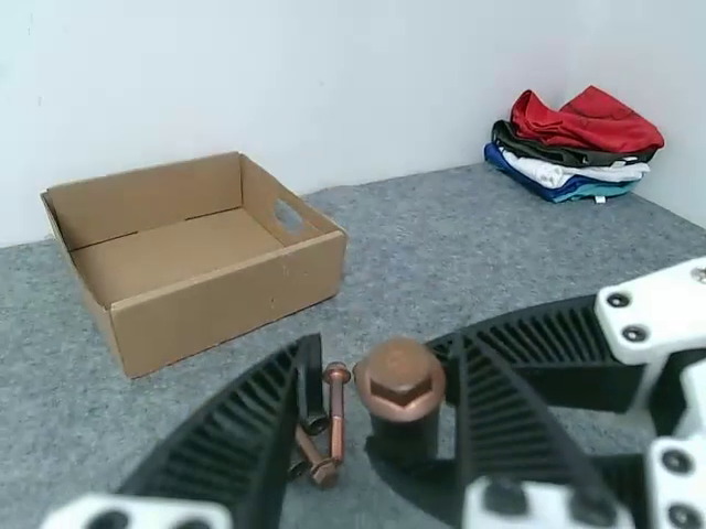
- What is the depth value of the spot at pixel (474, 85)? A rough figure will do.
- 0.67 metres.
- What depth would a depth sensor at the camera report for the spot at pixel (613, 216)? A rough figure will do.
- 0.64 metres.
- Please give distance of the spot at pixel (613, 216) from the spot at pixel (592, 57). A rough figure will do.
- 0.25 metres.
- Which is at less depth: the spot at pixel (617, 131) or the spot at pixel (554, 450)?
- The spot at pixel (554, 450).
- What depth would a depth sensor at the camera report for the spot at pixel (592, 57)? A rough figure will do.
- 0.72 metres.
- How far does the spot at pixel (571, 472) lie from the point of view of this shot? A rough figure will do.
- 0.08 metres.
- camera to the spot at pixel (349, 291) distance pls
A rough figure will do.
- 0.46 metres.
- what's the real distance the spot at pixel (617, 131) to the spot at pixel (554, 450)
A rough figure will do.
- 0.69 metres.
